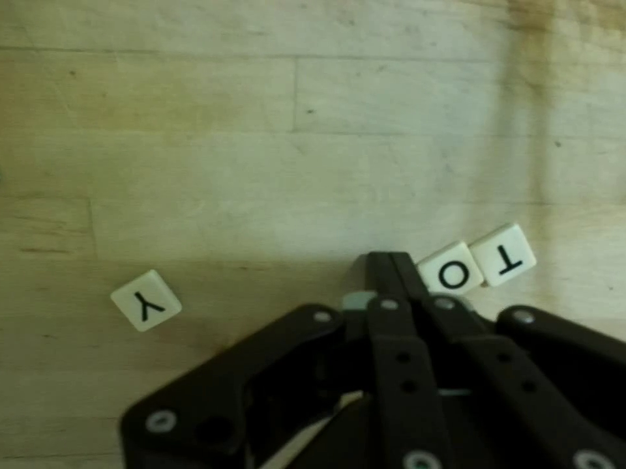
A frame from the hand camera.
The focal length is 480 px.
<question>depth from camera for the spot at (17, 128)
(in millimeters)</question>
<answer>149 millimeters from the camera.</answer>
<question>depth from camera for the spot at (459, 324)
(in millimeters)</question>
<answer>118 millimeters from the camera.</answer>
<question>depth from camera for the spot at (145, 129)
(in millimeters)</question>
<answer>152 millimeters from the camera.</answer>
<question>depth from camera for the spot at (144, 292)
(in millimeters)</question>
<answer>169 millimeters from the camera.</answer>
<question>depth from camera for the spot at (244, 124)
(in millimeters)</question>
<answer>154 millimeters from the camera.</answer>
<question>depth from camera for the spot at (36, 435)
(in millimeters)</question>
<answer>194 millimeters from the camera.</answer>
